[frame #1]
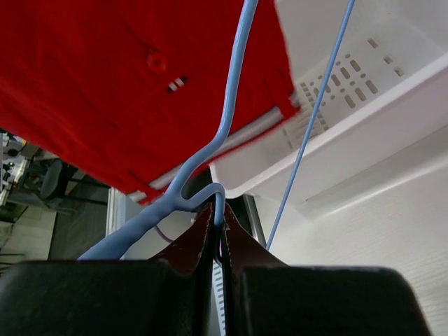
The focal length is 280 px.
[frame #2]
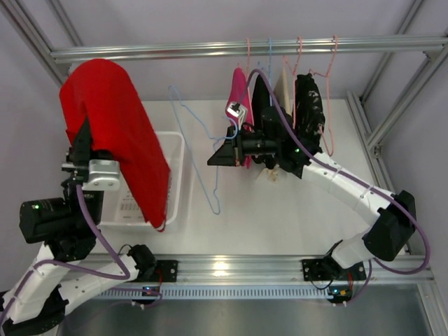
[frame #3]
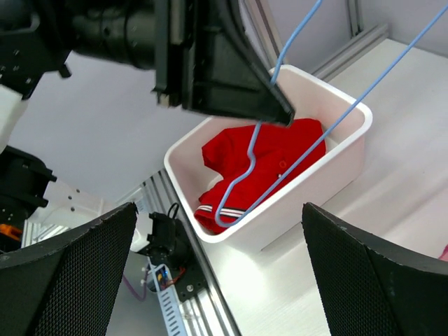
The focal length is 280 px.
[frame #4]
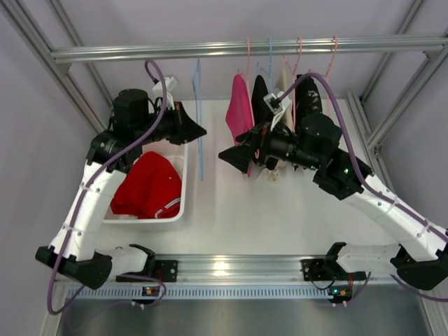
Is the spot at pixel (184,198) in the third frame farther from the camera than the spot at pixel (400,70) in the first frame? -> yes
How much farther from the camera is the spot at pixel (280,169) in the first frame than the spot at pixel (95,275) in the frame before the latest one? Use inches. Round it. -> 8 in
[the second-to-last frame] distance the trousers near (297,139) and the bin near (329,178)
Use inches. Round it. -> ~4 in
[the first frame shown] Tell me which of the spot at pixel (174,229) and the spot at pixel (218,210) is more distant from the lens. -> the spot at pixel (174,229)
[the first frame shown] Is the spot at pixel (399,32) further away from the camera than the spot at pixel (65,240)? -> no
